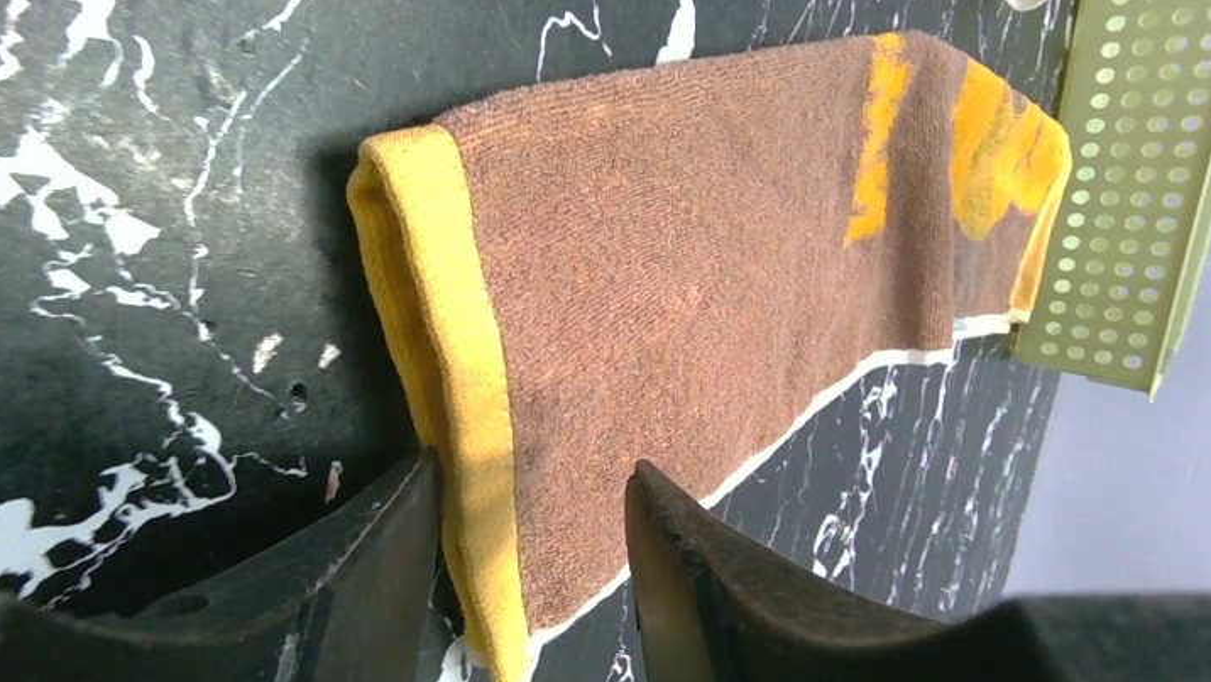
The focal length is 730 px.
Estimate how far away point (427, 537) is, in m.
0.137
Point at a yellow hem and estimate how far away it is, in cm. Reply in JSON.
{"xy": [411, 205], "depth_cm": 11.8}
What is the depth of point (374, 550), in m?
0.098
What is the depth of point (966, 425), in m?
0.474
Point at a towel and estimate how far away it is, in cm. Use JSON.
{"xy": [660, 239], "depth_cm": 17.7}
